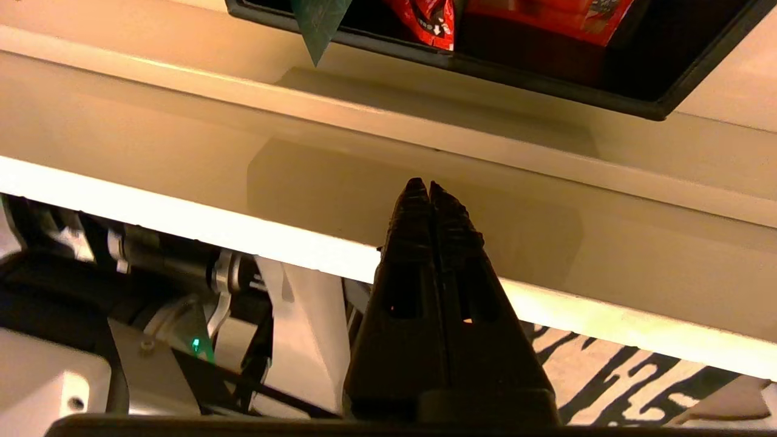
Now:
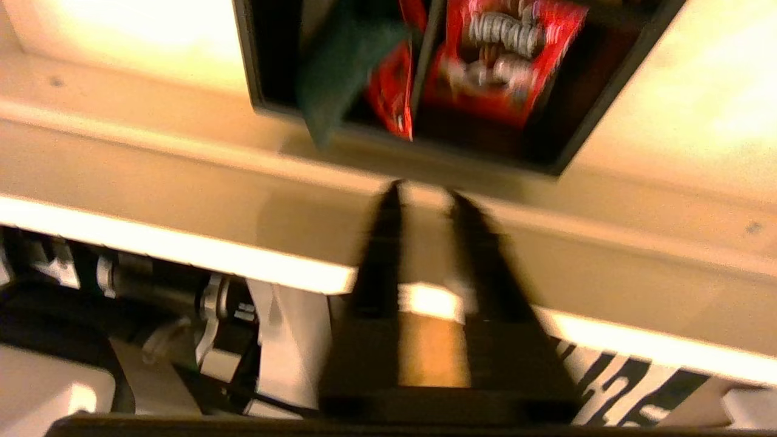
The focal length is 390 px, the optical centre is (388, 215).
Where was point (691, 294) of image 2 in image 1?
out of view
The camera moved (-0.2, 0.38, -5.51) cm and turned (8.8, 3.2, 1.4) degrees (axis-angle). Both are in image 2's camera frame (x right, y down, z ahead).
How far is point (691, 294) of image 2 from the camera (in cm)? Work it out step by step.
In image 1: out of view, so can't triangulate
Depth ≈ 19.6 cm
